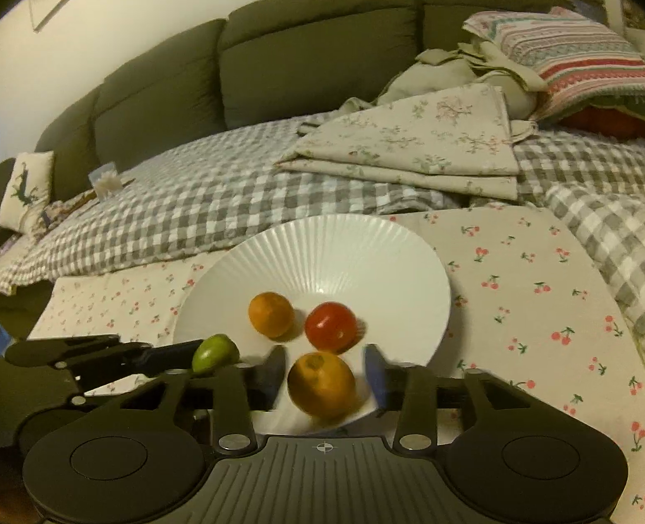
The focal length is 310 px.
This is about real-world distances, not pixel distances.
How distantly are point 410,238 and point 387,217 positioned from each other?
0.221 ft

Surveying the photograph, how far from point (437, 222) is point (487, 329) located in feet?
0.41

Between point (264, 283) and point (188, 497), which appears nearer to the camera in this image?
point (188, 497)

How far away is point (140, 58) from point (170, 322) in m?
1.10

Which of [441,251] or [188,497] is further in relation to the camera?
[441,251]

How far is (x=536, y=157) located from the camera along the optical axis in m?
0.30

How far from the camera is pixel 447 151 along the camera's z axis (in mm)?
345

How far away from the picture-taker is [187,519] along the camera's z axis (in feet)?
0.11

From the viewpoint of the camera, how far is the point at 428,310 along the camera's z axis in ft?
0.63

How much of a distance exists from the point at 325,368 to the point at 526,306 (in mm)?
167

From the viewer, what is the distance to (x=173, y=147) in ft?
2.79

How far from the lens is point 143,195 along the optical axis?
46.4cm

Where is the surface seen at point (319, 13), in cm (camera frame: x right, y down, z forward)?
(-1.2, -67.8, 63.8)

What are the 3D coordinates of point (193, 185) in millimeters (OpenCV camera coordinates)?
(-197, -118, 433)

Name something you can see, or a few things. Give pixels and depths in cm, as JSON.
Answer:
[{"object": "red tomato", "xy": [330, 327], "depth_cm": 20.7}]

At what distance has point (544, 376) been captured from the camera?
15.1 centimetres

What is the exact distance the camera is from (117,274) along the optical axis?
1.362 ft

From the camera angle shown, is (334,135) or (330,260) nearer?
(330,260)
